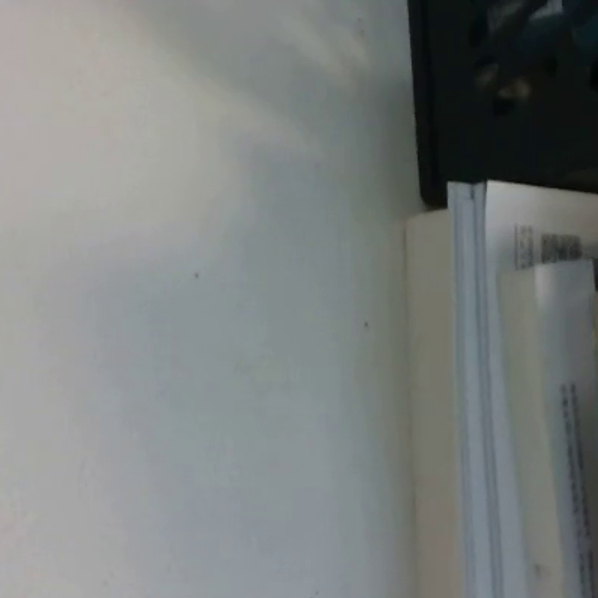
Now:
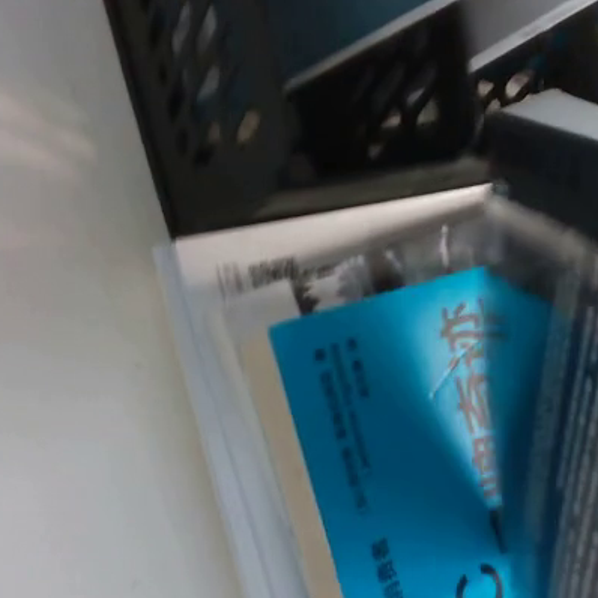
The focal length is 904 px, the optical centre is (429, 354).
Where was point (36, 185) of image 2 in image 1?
[306, 81]
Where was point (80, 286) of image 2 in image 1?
[327, 213]
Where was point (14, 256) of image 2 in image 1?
[270, 156]
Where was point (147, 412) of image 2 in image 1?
[366, 383]
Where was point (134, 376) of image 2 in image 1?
[360, 336]
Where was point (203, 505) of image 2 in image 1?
[399, 510]
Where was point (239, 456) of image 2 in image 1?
[503, 457]
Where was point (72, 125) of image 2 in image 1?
[352, 25]
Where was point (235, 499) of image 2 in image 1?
[486, 509]
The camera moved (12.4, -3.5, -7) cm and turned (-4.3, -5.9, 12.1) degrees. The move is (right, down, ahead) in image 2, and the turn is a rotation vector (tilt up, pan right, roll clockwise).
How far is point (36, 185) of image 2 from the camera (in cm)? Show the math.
In image 1: (306, 81)
Lens distortion: small
Corrected for the turn = (306, 81) rotated by (4.3, 5.9, -12.1) degrees = (335, 32)
Shift in x = 335 - 36 = 299 px
Pixels from centre = 335 - 429 = -94 px
Depth = (focal length · move right - pixels from centre · move ahead) / shift = (904 · 12.4 - (-94) · (-7)) / 299 = (11209.6 - 658) / 299 = 10551.6 / 299 = 35.3 cm
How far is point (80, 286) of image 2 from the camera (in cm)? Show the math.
In image 1: (327, 213)
Lens distortion: small
Corrected for the turn = (327, 213) rotated by (4.3, 5.9, -12.1) degrees = (385, 159)
Shift in x = 385 - 80 = 305 px
Pixels from centre = 385 - 429 = -44 px
Depth = (focal length · move right - pixels from centre · move ahead) / shift = (904 · 12.4 - (-44) · (-7)) / 305 = (11209.6 - 308) / 305 = 10901.6 / 305 = 35.7 cm
